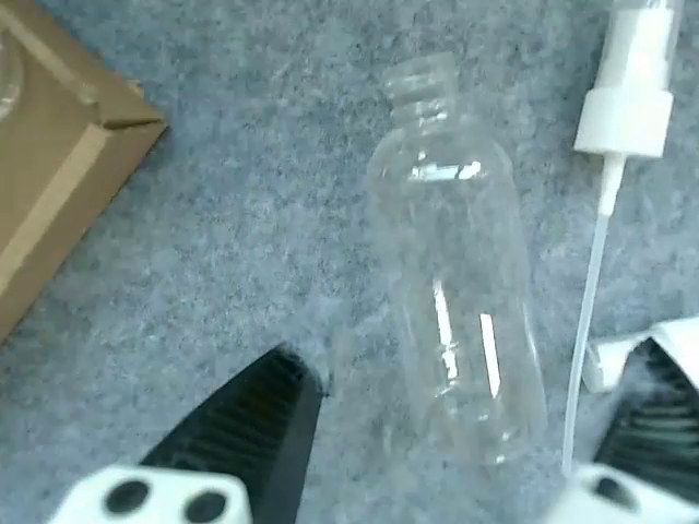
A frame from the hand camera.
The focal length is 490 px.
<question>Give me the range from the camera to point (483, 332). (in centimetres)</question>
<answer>17.4 cm.</answer>
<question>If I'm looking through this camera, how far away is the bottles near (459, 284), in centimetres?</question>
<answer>16.9 cm.</answer>
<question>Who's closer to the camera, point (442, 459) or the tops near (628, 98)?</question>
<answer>The tops near (628, 98).</answer>
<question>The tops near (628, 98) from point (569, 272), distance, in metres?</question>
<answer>0.058 m.</answer>
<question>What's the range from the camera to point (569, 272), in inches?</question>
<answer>6.6 in.</answer>
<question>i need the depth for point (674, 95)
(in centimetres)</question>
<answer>14.9 cm.</answer>
